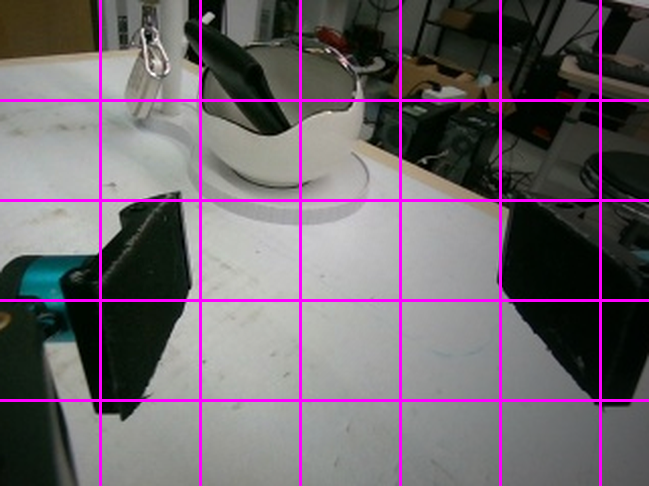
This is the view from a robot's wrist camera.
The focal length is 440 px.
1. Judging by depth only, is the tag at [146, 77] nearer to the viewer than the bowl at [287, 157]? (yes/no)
no
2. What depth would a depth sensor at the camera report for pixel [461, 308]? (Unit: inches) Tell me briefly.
It's roughly 12.1 inches from the lens.
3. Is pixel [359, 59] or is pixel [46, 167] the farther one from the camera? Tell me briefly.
Pixel [359, 59] is the farther one.
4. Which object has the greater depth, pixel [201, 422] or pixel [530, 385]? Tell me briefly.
I'd go with pixel [530, 385].
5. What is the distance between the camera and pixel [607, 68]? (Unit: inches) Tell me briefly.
I'd estimate 50.9 inches.
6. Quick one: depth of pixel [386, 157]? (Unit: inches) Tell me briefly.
Roughly 20.7 inches.
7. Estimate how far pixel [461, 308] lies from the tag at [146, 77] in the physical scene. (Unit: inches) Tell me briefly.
Roughly 13.6 inches.
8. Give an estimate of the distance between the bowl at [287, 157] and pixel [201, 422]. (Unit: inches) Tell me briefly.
My estimate is 7.5 inches.
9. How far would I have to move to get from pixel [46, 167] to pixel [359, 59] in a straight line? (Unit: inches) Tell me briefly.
About 120.9 inches, straight-line.
